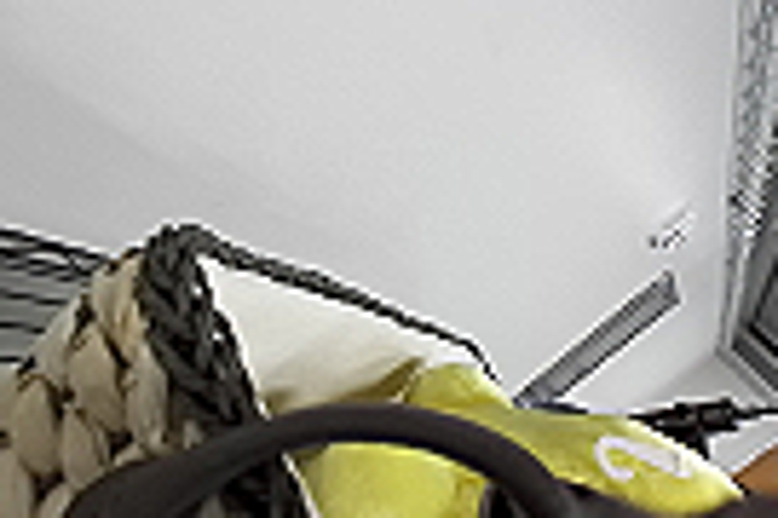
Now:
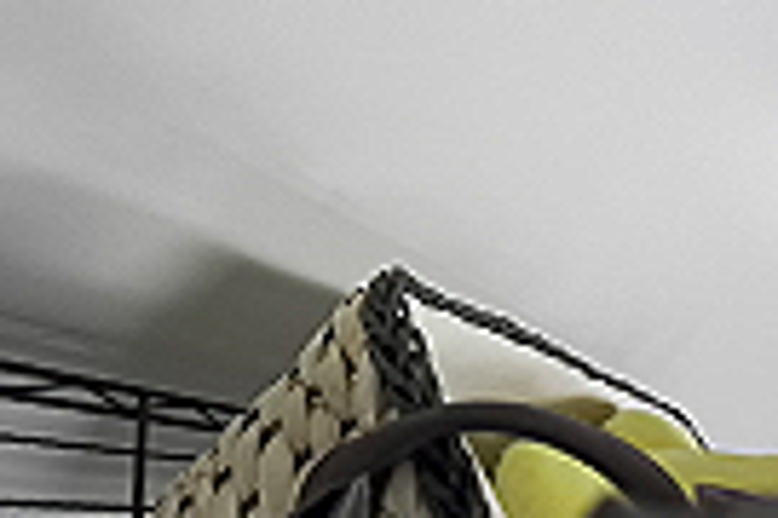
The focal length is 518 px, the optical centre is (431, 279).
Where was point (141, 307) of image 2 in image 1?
out of view
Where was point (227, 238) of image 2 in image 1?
out of view
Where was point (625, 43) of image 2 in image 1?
out of view
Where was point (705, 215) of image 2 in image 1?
[409, 82]
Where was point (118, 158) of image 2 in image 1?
out of view
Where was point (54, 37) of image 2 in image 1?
out of view
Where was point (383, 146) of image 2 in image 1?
out of view
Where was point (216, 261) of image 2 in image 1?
out of view
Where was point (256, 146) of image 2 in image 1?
out of view
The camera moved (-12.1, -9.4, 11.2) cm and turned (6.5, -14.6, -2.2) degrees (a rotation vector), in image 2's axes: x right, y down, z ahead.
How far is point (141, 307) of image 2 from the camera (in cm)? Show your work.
Match in image 1: out of view, so can't triangulate
Depth ≈ 33.3 cm
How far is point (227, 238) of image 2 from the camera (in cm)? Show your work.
Match in image 1: out of view, so can't triangulate
Depth ≈ 32.4 cm
